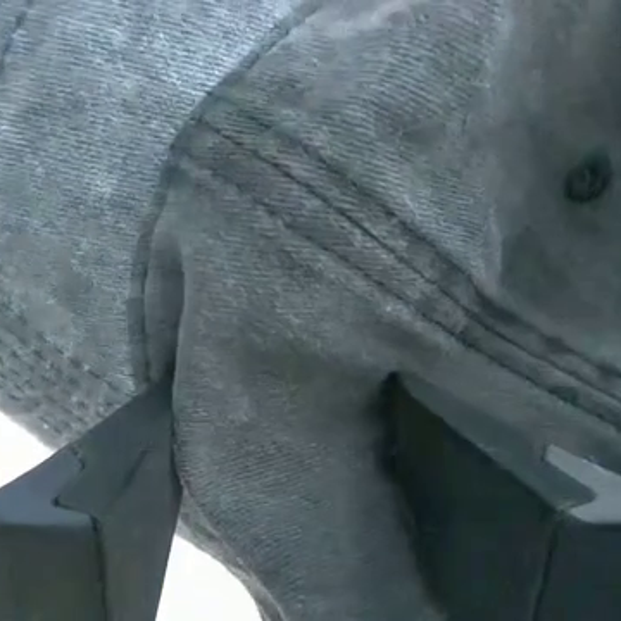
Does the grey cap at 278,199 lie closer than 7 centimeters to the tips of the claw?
Yes.
